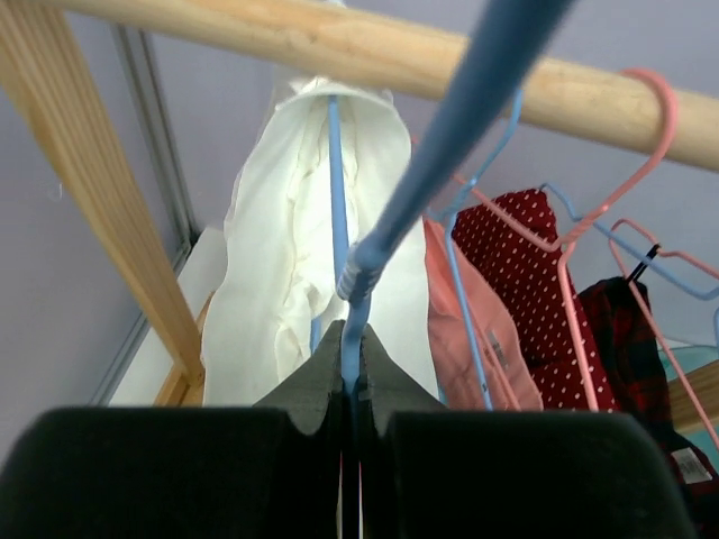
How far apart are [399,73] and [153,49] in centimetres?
49.2

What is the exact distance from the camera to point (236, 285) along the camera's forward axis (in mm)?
208

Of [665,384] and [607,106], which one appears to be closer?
[607,106]

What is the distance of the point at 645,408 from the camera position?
0.415 meters

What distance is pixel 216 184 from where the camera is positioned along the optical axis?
71.6 cm

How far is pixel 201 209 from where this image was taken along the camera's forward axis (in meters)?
0.774

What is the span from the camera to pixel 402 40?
17.4 centimetres

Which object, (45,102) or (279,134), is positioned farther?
(45,102)

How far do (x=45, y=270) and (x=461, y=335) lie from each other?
46.3 cm

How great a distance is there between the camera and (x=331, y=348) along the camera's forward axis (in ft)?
0.375

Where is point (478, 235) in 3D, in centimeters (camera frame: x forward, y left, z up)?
(49.7, -13.2, 4.3)

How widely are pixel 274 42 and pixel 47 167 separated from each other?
0.394 meters

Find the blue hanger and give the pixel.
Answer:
(355, 294)

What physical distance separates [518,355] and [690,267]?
1.532 ft

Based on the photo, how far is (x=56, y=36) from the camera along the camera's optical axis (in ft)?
0.736

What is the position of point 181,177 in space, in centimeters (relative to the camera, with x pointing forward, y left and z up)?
(71.0, 29.3, 15.6)

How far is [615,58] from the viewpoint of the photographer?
1.464 ft

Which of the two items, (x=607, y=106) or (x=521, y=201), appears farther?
(x=521, y=201)
